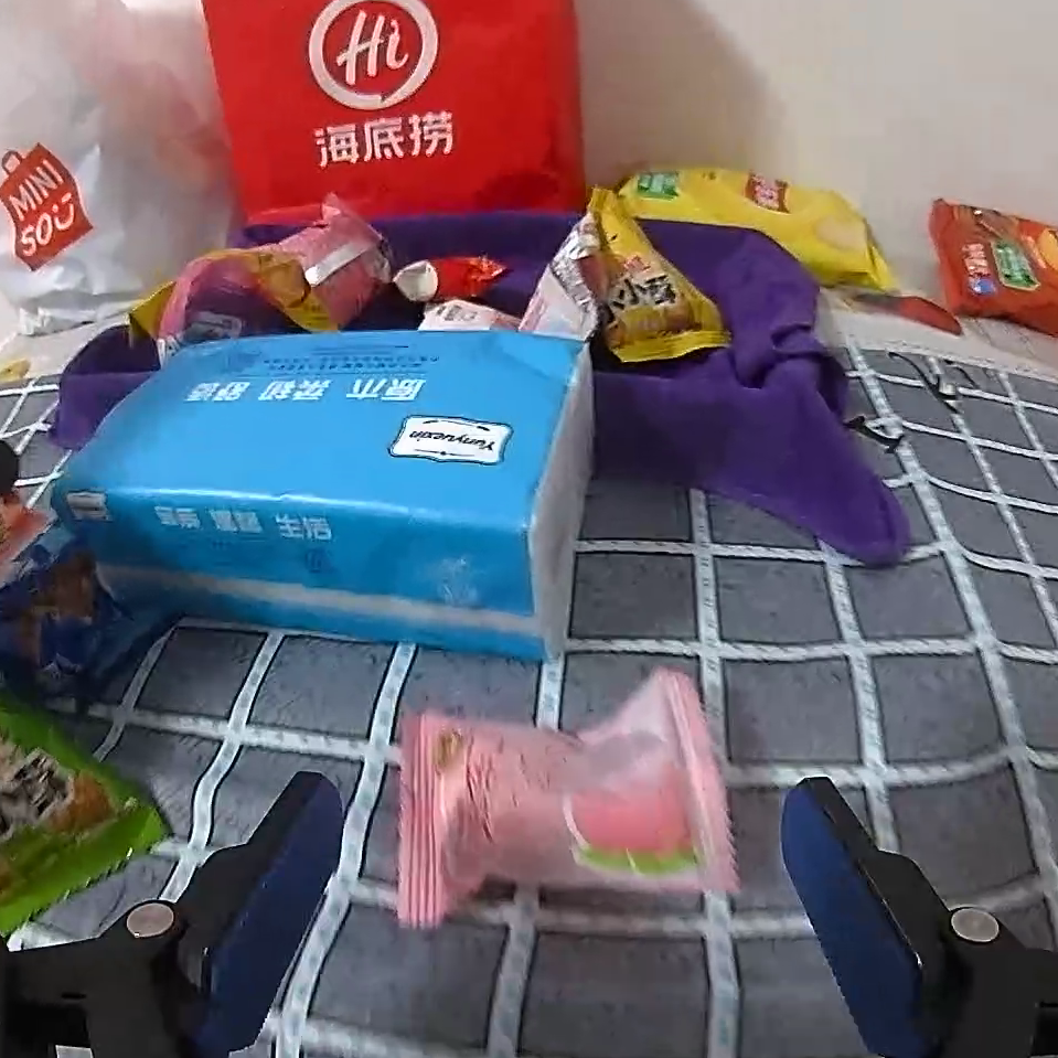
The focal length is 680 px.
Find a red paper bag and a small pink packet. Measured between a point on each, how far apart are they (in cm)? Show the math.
Red paper bag: at (396, 42), depth ≈ 28.8 cm
Small pink packet: at (562, 803), depth ≈ 13.7 cm
Gap across the image ≈ 38.3 cm
Depth gap = 28.8 - 13.7 = 15.1 cm
Total distance = √(gap across the image² + depth gap²) = √(38.3² + 15.1²) = 41.2 cm
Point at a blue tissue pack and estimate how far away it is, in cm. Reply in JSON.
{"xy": [330, 472], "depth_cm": 15.3}
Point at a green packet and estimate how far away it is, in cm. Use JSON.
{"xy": [21, 803], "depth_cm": 12.1}
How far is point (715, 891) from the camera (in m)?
0.140
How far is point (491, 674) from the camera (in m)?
0.181
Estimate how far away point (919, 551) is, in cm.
20.4
